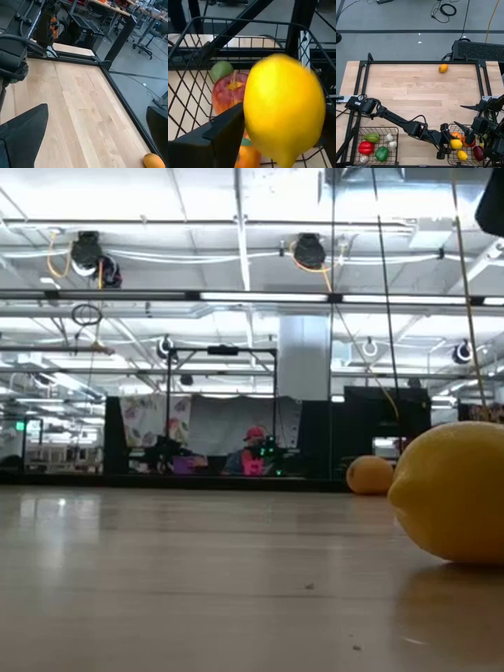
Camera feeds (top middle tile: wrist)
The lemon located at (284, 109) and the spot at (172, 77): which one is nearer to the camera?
The lemon located at (284, 109).
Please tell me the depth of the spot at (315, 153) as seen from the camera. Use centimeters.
Around 22.5 cm.
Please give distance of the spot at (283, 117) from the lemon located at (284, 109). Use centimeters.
Around 0.4 cm.
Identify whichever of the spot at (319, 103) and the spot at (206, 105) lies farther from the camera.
The spot at (206, 105).
